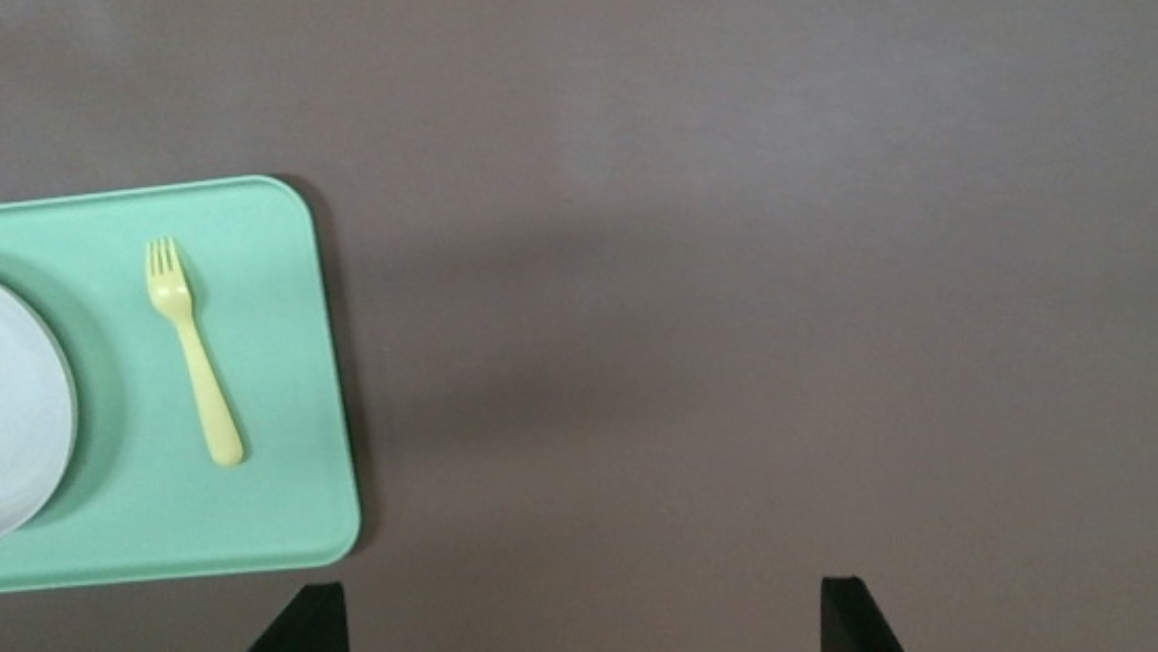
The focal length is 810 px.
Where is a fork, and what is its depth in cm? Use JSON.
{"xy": [194, 350], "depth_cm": 53.2}
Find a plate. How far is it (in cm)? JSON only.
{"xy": [7, 419], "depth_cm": 54.5}
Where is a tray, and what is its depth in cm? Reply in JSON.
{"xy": [280, 419], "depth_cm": 53.8}
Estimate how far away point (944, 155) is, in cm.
49.4
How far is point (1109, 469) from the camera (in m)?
0.518
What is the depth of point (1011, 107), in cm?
48.7
